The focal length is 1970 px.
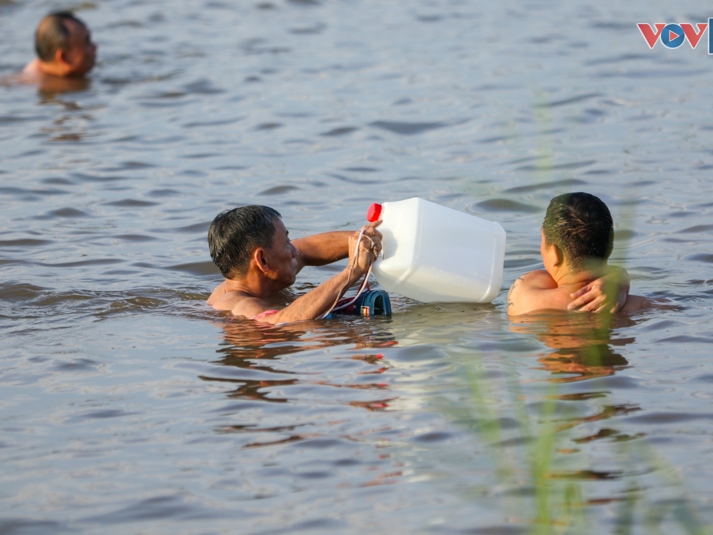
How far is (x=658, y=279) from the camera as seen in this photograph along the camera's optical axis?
11.6 m

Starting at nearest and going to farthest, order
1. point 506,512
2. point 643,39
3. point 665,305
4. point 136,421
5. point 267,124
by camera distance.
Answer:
point 506,512 → point 136,421 → point 665,305 → point 267,124 → point 643,39

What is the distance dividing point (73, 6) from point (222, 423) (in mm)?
27900

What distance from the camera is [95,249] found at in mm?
13858

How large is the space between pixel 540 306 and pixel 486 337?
429 millimetres

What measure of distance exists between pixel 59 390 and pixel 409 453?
7.65 ft

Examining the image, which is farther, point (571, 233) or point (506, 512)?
point (571, 233)

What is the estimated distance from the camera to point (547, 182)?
15.8 metres

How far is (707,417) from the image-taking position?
751 centimetres

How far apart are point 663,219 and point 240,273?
3.97 meters

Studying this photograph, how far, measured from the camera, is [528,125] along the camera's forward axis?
19.1m

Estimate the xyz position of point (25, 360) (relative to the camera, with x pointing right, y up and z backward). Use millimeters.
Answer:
(-1634, -457, -9734)

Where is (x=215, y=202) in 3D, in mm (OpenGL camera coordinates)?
(-1126, 520, -15726)

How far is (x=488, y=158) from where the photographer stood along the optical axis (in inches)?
675

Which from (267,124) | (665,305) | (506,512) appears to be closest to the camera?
(506,512)

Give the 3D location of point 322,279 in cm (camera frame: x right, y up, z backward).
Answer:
(-22, -8, -1277)

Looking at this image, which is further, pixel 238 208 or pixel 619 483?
pixel 238 208

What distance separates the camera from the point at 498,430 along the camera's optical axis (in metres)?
7.39

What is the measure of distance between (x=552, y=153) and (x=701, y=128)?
1480mm

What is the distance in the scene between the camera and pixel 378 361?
9.15 m

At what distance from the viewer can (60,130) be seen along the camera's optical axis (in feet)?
66.8

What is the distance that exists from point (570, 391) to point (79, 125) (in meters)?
13.4

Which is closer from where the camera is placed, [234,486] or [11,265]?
[234,486]
